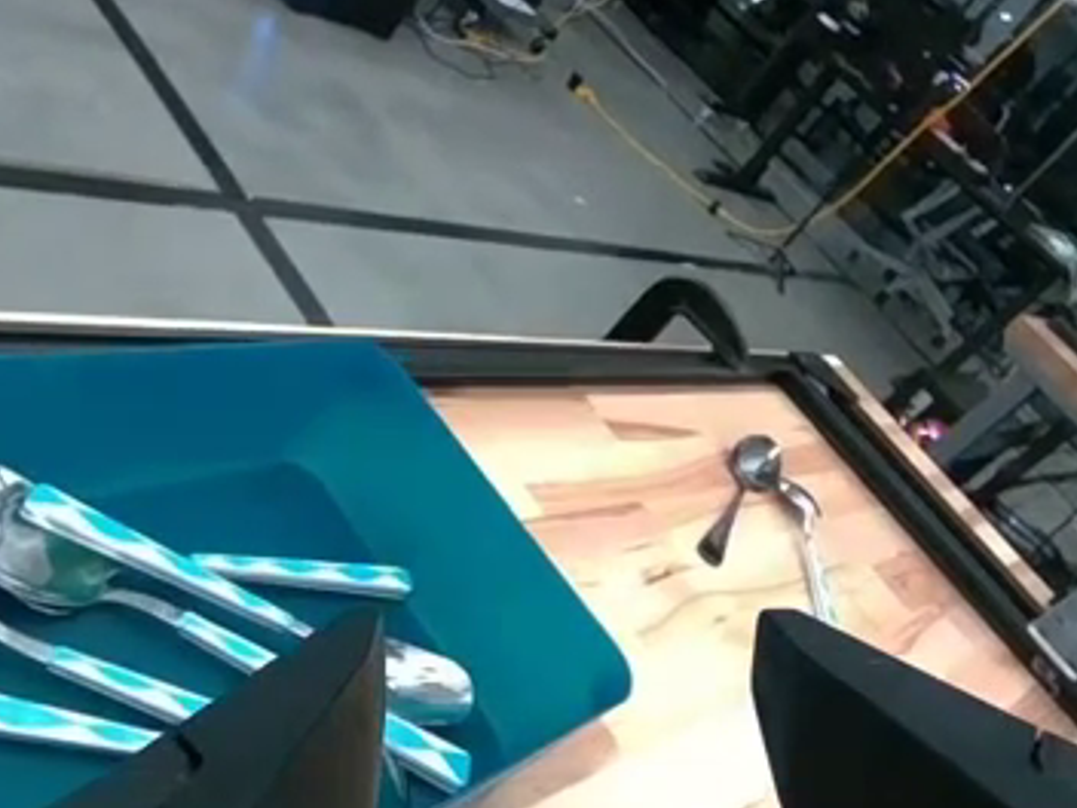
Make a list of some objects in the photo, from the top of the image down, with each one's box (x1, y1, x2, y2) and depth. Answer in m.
1. metal spoon: [698, 435, 780, 566]; 0.699 m
2. blue checkered handle utensil: [21, 484, 444, 658]; 0.320 m
3. blue checkered handle utensil: [193, 554, 413, 600]; 0.405 m
4. blue checkered handle utensil: [168, 612, 471, 793]; 0.363 m

